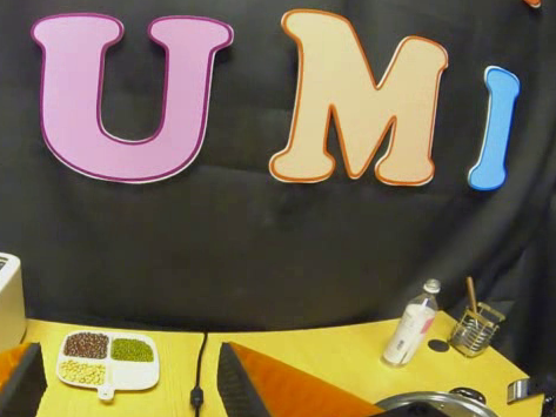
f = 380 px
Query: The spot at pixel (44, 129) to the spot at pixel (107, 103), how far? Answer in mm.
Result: 113 mm
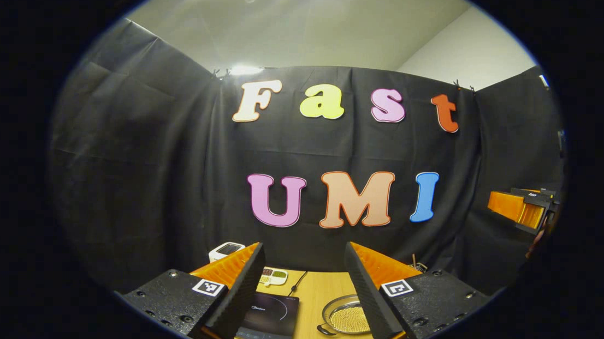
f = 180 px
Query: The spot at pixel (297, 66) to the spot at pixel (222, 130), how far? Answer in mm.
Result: 639 mm
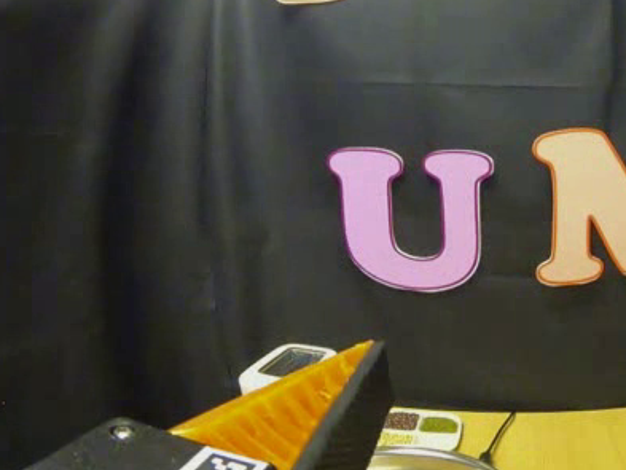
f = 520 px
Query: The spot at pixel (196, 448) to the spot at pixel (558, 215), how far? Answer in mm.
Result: 793 mm
